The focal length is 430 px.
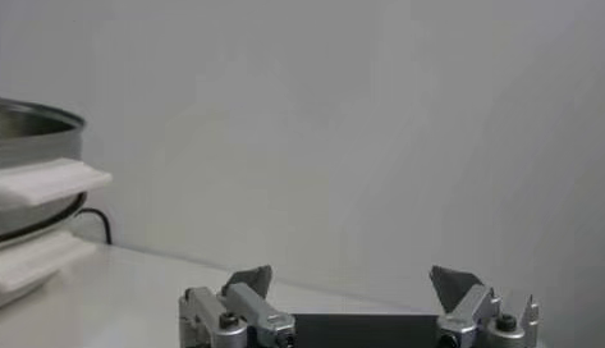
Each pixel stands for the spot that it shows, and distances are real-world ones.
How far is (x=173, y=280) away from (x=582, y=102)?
1.876 ft

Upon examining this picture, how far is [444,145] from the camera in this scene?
1.770ft

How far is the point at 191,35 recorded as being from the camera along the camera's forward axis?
1.950 ft

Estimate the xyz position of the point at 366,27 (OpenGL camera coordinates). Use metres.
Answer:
(0.082, 0.186, -0.537)

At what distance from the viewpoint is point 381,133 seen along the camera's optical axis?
55.5 centimetres

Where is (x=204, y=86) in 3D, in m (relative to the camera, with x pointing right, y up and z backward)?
(-0.136, 0.122, -0.602)

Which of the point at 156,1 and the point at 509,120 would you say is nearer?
the point at 509,120

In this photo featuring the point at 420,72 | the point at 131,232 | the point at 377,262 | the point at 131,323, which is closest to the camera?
the point at 131,323

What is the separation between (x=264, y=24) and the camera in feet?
1.866

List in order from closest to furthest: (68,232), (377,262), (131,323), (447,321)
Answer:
(447,321), (68,232), (131,323), (377,262)

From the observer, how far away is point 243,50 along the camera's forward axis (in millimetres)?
581

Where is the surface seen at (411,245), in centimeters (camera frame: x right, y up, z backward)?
(15.0, -9.7, -57.2)

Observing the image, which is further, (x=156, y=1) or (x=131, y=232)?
(x=131, y=232)

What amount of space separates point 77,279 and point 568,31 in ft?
2.229

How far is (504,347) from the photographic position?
14.2 centimetres

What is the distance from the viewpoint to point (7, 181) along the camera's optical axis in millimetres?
292

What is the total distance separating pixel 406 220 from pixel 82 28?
1.747 ft

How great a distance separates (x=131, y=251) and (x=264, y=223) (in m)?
0.215

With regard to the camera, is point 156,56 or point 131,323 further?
point 156,56

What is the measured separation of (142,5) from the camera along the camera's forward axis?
603 mm

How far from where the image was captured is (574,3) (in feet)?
1.562

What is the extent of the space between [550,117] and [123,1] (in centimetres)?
59.0

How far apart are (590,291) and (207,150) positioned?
21.81 inches
